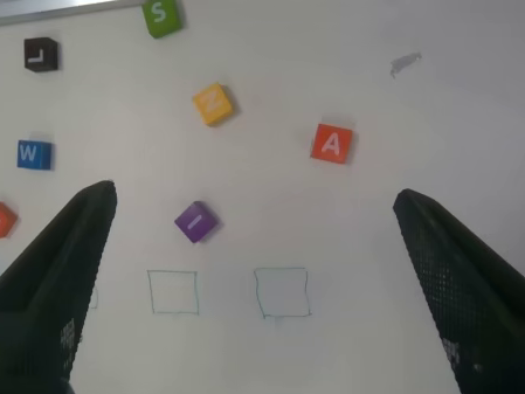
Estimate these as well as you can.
- the yellow block near (213,105) breadth: 1.1 inches.
- the purple block near (195,221) est. width: 1.2 inches.
